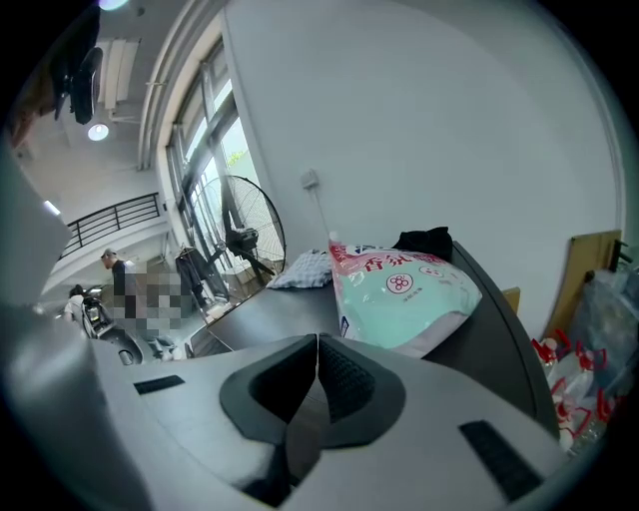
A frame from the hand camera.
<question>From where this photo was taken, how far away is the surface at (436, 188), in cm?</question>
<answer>50.2 cm</answer>
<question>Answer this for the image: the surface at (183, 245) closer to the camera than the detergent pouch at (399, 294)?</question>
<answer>No</answer>
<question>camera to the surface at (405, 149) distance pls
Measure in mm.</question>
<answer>504 mm</answer>
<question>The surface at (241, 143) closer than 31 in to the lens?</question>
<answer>No</answer>
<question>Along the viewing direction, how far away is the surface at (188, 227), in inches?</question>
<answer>122.7 in</answer>
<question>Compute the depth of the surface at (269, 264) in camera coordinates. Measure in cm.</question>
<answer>84.4 cm</answer>
